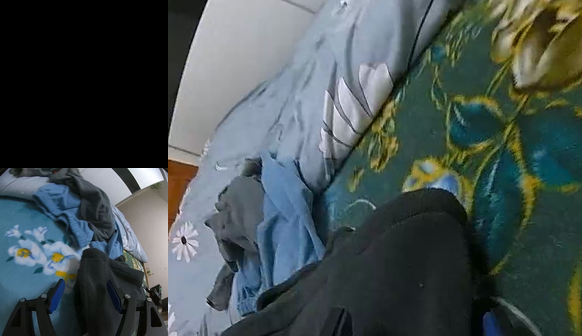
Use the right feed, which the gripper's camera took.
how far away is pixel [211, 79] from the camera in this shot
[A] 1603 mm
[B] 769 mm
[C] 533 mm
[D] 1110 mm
A
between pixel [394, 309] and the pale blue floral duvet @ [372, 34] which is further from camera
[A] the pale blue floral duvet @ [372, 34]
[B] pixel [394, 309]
A
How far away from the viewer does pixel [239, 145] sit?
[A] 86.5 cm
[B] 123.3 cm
B
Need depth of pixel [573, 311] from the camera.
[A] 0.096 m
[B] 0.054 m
A
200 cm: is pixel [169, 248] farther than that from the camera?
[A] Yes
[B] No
B
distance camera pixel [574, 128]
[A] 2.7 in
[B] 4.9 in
B
